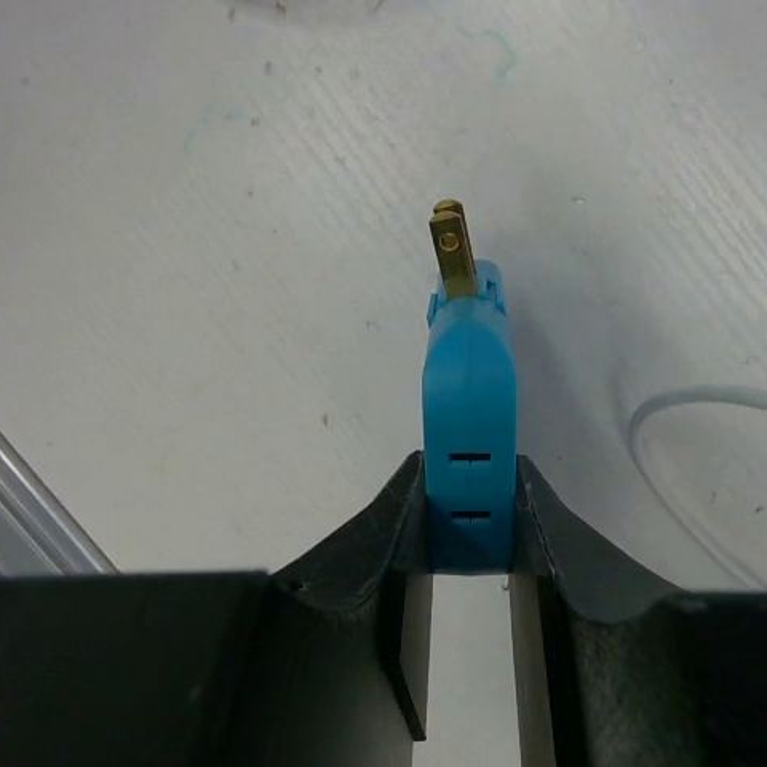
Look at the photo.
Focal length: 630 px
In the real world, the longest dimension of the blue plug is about 0.06 meters.
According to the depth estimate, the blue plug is 0.11 meters from the camera.
